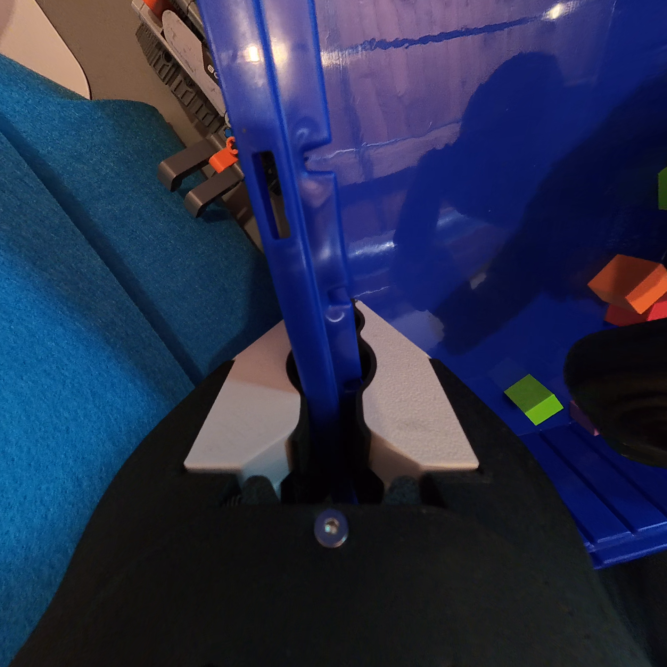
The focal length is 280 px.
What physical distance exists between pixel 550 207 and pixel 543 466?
0.716 ft

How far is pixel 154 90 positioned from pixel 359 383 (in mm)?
285

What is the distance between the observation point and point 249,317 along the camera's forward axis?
17.6 cm

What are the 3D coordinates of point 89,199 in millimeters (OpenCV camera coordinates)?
(-106, -58, 122)

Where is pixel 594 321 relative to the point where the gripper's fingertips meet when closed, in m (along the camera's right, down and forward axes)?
(0.200, 0.006, 0.062)

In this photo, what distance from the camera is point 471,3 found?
0.403 ft

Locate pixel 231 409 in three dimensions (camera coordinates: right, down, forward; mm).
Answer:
(-28, 21, 76)

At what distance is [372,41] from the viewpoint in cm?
12.4

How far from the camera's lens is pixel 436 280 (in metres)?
0.185

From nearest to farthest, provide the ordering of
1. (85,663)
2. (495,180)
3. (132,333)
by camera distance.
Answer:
(85,663) < (132,333) < (495,180)

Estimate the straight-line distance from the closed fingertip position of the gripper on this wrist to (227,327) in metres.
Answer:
0.061

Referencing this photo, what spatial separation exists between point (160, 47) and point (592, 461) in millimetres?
430

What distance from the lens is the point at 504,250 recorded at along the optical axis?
0.594 feet

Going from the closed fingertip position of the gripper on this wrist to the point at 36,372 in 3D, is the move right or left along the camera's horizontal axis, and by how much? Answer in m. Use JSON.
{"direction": "left", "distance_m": 0.088}

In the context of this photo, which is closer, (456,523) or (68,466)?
(456,523)

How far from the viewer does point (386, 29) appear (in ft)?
0.403

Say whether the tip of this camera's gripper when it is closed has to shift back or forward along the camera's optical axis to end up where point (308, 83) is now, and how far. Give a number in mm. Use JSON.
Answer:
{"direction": "back", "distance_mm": 97}

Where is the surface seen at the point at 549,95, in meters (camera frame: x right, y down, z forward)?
(0.112, -0.123, 0.144)

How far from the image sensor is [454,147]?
0.494 ft

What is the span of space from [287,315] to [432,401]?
0.153 ft

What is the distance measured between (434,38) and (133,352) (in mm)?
188

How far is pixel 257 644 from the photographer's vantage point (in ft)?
0.124

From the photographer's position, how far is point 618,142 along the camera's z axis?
6.21 inches

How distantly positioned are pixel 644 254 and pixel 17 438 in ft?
1.078

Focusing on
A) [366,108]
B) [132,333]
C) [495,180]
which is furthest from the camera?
[495,180]

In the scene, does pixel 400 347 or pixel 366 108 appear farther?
pixel 366 108

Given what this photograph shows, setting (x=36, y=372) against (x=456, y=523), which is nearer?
(x=456, y=523)
